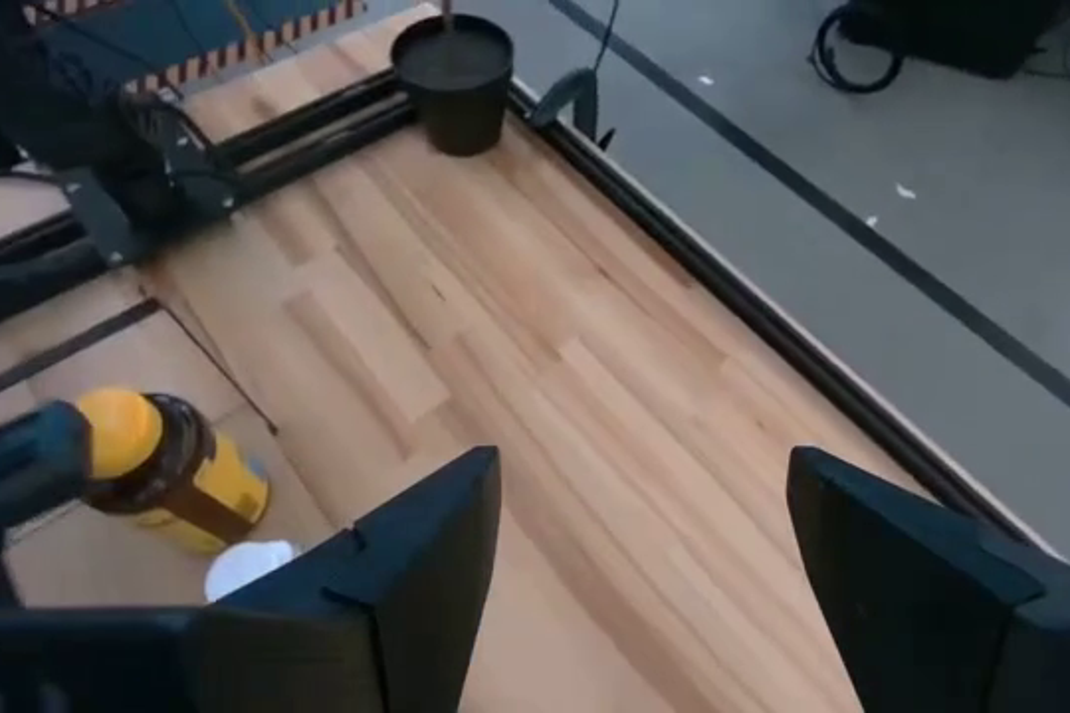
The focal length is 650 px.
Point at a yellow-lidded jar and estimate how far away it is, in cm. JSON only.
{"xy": [171, 474], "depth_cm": 35.7}
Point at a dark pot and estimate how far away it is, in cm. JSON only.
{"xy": [452, 66], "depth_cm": 64.2}
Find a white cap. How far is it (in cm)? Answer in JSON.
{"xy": [246, 561], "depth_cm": 35.7}
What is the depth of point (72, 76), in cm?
47.7
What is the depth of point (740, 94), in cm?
209.7
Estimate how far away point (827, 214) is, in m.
1.856
